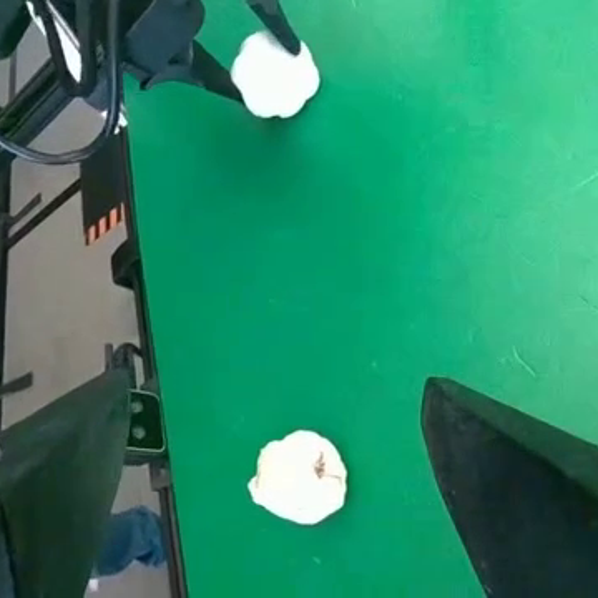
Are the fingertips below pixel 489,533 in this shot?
no
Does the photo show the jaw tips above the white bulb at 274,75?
no
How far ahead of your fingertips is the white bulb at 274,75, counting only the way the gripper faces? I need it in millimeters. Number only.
296
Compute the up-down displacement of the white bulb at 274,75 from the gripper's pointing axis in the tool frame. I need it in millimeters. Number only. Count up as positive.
72
